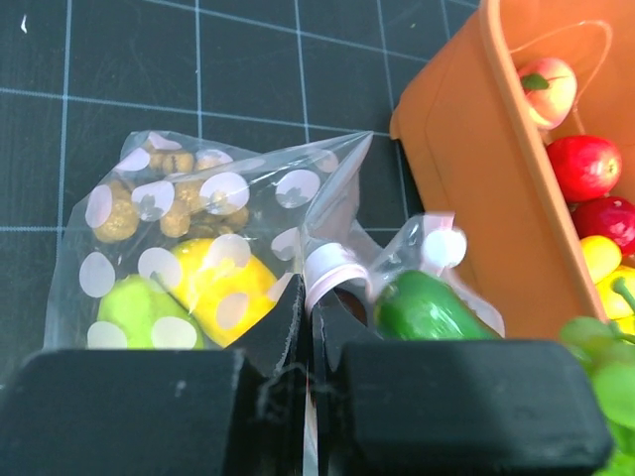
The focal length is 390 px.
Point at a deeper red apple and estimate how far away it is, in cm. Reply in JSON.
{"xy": [585, 161], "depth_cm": 41.8}
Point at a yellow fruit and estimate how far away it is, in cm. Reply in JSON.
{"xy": [602, 255], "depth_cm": 33.8}
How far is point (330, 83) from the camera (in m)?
0.413
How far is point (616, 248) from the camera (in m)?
0.351
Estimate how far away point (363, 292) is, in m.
0.134
